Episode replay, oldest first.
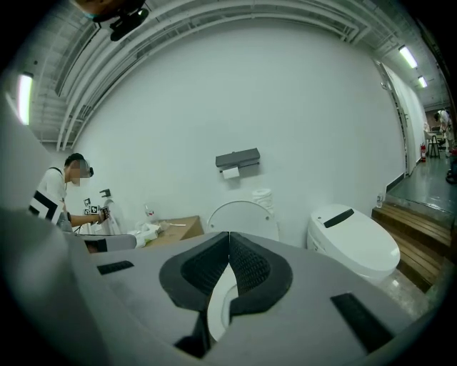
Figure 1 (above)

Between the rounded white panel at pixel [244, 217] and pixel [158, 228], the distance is 628 mm.
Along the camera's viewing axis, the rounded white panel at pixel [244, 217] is 500 mm out.
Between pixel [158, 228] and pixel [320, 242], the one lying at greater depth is pixel [158, 228].
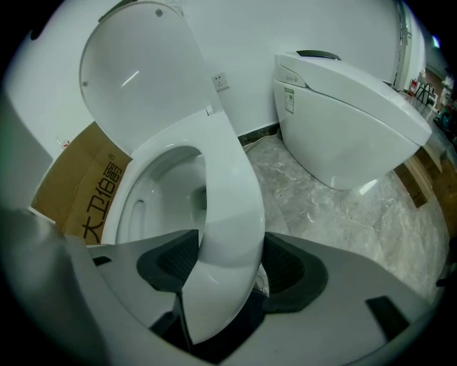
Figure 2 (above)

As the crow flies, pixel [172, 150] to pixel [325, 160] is 550 mm.
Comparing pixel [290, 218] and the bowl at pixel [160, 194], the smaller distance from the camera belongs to the bowl at pixel [160, 194].
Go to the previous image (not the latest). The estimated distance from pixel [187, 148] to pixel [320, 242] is 1111 mm.
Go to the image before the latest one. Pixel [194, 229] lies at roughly 726 mm from the camera.
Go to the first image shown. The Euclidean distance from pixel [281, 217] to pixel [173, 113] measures 1201 mm.
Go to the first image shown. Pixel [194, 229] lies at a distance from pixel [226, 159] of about 554 mm.
